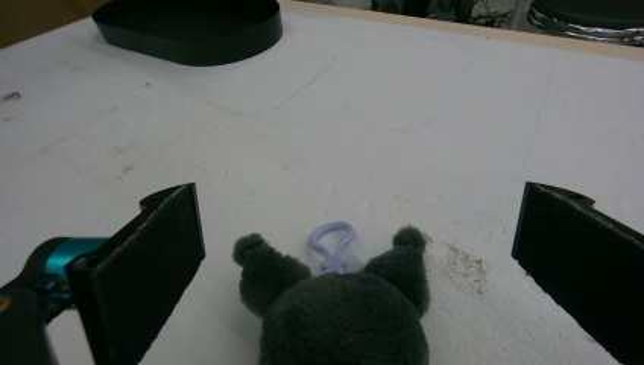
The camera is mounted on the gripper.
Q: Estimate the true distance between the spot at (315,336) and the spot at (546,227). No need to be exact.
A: 8 cm
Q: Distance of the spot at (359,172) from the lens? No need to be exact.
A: 24 cm
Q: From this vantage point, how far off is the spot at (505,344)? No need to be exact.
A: 15 cm
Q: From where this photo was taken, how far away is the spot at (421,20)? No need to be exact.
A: 43 cm
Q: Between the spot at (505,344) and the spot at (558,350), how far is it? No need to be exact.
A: 2 cm
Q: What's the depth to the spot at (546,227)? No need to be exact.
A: 8 cm
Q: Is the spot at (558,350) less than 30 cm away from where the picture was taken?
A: yes
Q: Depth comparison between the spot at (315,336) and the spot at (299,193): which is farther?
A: the spot at (299,193)
